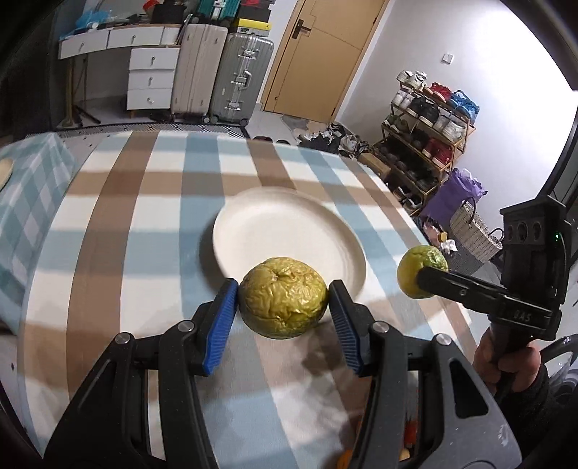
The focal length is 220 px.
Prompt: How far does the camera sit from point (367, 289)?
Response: 28.2 cm

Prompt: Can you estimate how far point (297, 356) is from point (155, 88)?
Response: 171.8 cm

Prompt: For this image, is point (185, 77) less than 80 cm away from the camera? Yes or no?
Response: no

